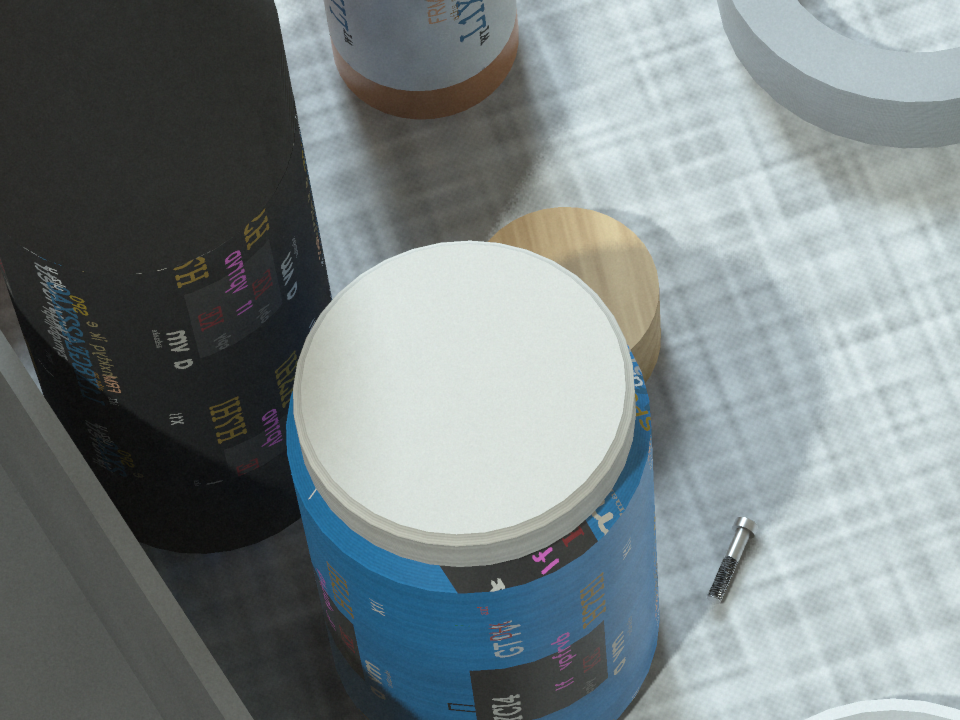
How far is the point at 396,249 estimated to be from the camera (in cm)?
107.4

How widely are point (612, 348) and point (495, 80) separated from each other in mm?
202

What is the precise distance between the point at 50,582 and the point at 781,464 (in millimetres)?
190

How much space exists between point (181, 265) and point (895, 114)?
0.243 m

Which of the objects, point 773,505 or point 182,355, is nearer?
point 182,355

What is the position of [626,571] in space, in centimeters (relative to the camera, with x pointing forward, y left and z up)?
(93.7, -3.4, -4.9)

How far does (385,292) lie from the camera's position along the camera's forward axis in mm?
915

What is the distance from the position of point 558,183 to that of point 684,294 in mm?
48

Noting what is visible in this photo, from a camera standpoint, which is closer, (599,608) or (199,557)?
(599,608)

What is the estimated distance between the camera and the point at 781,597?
1021 mm

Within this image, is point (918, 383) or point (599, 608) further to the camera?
point (918, 383)

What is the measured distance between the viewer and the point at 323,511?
0.910 metres

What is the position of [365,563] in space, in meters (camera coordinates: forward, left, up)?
(0.905, 0.026, -0.046)

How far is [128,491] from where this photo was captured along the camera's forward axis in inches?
39.78

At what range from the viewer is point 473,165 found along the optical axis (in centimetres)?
108.4

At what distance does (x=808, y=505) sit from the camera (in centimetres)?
103.2

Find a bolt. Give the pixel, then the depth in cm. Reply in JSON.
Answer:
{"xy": [732, 557], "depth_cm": 102.2}

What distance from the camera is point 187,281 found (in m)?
0.911
